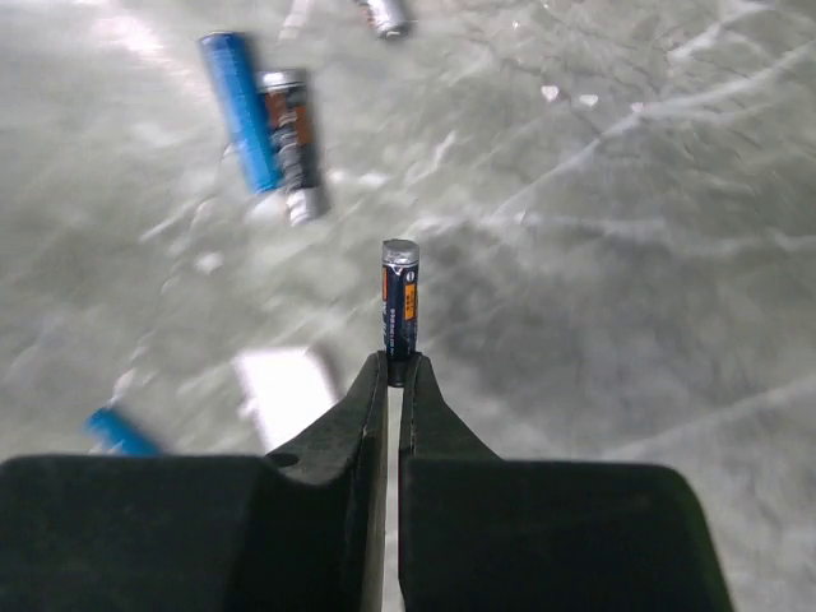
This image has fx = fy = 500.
From the camera, how far is the dark battery at pixel (400, 254) (centimetres)? Digits only. 12.5
Let's figure out how wide the blue battery at pixel (225, 50) is. I need it in centimetres. Digits only. 1.1
How far into the scene is the blue battery at pixel (225, 50), counting from the camera (centimetres)? Digits only. 13.3
